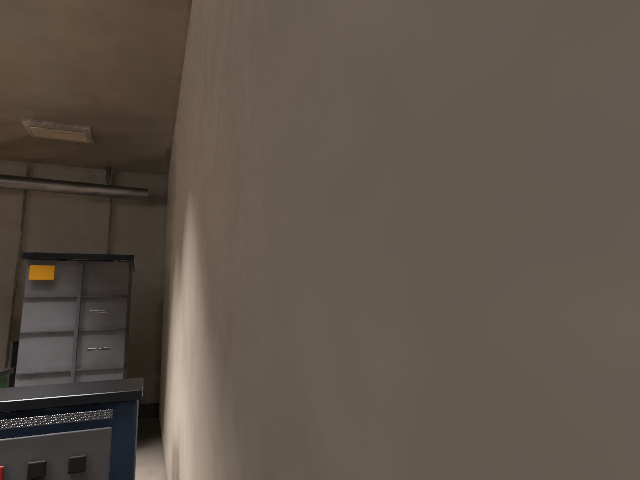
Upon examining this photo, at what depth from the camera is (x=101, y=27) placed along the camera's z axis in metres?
4.050

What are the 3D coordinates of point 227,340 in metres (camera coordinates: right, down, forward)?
(-0.307, 0.334, 1.389)

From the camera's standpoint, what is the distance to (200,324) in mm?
2117

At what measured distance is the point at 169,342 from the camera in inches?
193.48

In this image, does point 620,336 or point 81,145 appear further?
point 81,145

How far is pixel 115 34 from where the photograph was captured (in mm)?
4152

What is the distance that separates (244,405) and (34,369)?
4.827 metres

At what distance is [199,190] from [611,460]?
7.911 feet

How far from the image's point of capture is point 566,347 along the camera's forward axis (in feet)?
0.876

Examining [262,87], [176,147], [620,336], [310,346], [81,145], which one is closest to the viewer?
[620,336]

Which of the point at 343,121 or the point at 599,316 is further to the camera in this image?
the point at 343,121

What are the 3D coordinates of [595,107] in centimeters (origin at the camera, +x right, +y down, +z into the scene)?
(16.9, -8.1, 25.6)

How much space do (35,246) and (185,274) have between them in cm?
531.0

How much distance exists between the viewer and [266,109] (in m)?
1.028

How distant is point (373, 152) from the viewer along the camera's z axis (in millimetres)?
514

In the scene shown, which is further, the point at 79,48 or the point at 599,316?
the point at 79,48

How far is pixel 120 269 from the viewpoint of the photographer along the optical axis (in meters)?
5.265

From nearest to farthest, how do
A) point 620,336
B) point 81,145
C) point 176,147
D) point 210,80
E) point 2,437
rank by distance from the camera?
point 620,336, point 210,80, point 2,437, point 176,147, point 81,145

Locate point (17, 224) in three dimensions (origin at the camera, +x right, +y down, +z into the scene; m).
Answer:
(-4.996, -0.256, 6.904)

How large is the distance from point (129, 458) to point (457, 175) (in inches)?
128.79

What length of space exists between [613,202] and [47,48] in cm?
541.8

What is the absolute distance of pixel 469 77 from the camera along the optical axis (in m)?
0.361

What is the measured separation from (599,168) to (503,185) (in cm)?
7.4
